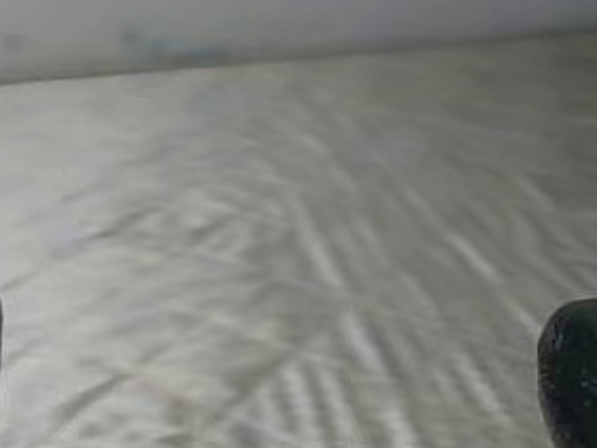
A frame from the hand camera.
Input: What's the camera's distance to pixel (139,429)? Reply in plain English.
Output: Its depth is about 62.8 centimeters.
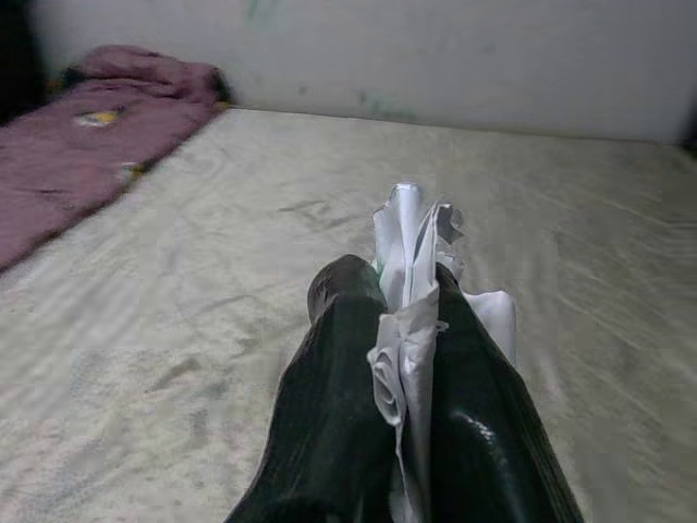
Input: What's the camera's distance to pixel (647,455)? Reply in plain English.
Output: Its depth is about 46.1 centimeters.
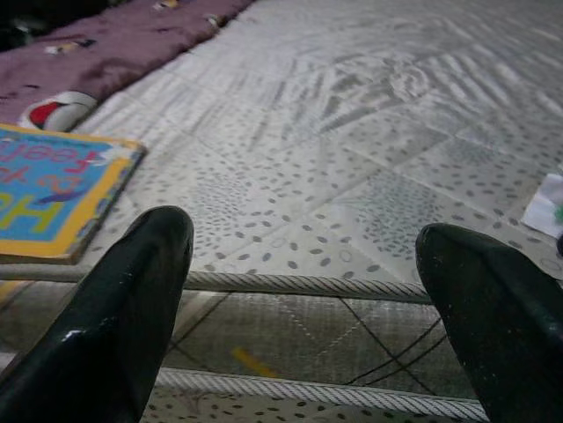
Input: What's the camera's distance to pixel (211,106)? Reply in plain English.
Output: Its depth is about 49.1 centimeters.
